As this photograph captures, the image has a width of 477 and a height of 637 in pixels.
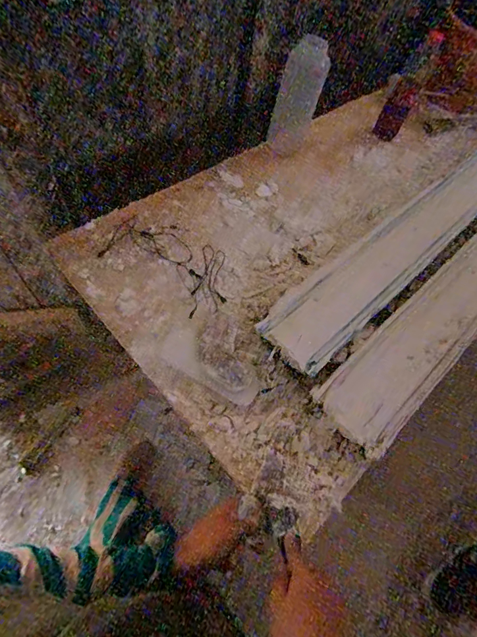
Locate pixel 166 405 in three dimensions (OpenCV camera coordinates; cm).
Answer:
(-10.0, 12.1, 53.1)

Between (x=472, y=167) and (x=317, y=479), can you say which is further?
(x=472, y=167)

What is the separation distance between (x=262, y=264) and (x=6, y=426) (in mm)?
991

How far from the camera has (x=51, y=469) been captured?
3.727 ft

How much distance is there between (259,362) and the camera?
0.550 m

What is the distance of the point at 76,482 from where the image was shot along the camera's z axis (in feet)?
3.706

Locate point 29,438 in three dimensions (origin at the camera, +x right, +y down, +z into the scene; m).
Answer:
(-0.632, 0.363, 1.164)

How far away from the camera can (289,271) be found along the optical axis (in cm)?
67.1

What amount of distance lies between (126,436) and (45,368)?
0.837 meters

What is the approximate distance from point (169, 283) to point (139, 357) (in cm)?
13.6

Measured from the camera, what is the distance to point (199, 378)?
0.546 meters

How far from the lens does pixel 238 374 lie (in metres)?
0.547

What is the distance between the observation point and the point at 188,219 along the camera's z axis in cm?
70.0

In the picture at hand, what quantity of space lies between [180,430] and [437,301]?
462 mm

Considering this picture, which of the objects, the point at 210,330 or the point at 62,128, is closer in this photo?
the point at 210,330

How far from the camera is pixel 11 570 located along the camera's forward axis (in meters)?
0.336

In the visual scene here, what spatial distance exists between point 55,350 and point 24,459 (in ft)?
1.082

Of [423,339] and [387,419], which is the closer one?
[387,419]

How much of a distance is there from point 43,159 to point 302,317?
557mm

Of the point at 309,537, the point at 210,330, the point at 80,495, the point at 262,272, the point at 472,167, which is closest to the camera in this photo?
the point at 309,537

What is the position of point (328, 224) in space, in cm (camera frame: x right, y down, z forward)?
(17.4, -18.1, 74.1)

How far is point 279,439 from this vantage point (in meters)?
0.525

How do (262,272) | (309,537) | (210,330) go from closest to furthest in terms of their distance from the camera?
(309,537) → (210,330) → (262,272)
